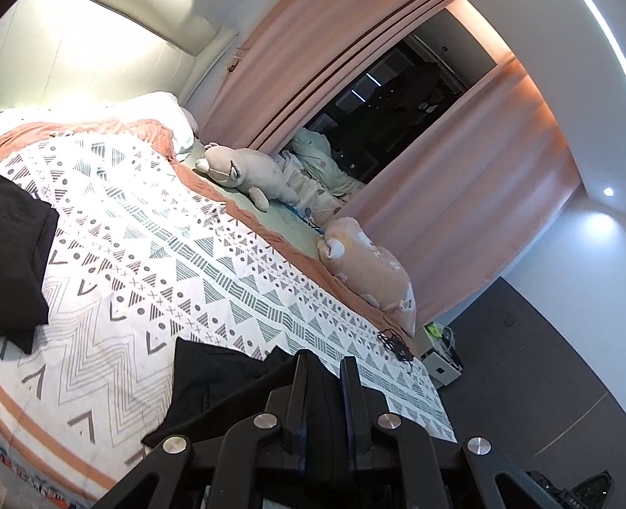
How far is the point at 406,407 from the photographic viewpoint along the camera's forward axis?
2.671 feet

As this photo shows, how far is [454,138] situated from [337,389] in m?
1.856

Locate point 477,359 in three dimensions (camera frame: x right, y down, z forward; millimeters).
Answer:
(1226, 751, 1835)

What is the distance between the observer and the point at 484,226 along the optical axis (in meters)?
1.828

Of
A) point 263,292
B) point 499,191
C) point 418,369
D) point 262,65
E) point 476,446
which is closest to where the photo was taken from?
point 476,446

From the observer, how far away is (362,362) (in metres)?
0.870

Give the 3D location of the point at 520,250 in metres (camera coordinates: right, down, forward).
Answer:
(1.611, -0.079, 1.883)

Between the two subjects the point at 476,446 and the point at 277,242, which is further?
the point at 277,242

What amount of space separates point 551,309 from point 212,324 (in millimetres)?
2137

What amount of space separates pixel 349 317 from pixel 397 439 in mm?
1010

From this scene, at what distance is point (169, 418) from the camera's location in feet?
1.005

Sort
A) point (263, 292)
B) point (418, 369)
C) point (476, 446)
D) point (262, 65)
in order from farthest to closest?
point (262, 65)
point (418, 369)
point (263, 292)
point (476, 446)

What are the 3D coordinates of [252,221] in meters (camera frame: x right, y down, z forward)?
(-0.235, -0.132, 1.129)

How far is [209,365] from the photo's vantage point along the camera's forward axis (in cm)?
43.2

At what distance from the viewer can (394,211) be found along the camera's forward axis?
1.776m

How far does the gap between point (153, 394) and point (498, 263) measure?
228.0 centimetres

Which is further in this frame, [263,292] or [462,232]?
[462,232]

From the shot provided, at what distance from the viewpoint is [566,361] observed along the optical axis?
1.212 meters

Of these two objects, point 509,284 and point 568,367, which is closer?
point 568,367

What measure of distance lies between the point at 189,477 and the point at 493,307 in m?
2.483

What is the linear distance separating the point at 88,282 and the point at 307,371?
45.8 centimetres

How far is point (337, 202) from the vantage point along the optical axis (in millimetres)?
1884

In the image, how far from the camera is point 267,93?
1475mm
